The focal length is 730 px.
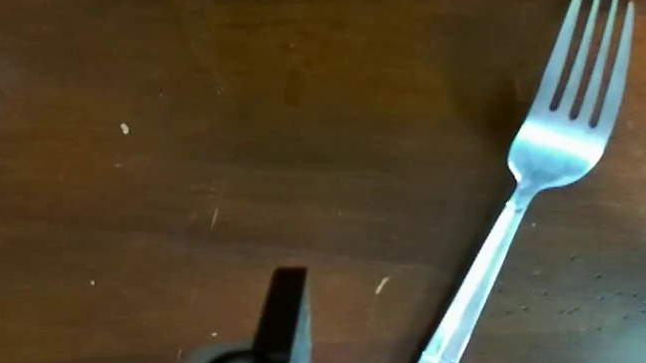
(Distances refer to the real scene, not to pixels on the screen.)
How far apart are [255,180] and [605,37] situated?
118 millimetres

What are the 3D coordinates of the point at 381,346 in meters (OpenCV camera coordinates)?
(0.021, 0.059, 0.258)

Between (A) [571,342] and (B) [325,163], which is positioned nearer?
(B) [325,163]

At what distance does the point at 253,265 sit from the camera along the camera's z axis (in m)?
0.248

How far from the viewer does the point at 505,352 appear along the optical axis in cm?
26.0

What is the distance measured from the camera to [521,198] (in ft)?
0.773

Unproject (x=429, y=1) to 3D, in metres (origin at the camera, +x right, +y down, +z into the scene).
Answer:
(0.033, -0.055, 0.225)

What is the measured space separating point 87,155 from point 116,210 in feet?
0.065

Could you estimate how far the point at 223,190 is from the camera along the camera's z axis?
24.0cm

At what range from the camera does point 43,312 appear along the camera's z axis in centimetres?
25.1

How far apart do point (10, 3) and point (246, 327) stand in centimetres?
12.5

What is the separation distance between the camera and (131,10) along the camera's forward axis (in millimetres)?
224

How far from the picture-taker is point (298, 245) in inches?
9.70

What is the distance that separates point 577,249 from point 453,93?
0.072 metres

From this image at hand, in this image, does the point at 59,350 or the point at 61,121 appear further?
the point at 59,350

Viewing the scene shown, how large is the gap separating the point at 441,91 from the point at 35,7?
0.124 m

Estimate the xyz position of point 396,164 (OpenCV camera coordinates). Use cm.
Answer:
(2.4, -0.6, 23.9)

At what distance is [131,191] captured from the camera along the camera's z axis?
240 millimetres

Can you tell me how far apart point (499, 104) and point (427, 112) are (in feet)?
0.077

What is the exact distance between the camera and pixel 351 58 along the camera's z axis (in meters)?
0.229

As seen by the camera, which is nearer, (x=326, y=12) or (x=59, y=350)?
(x=326, y=12)
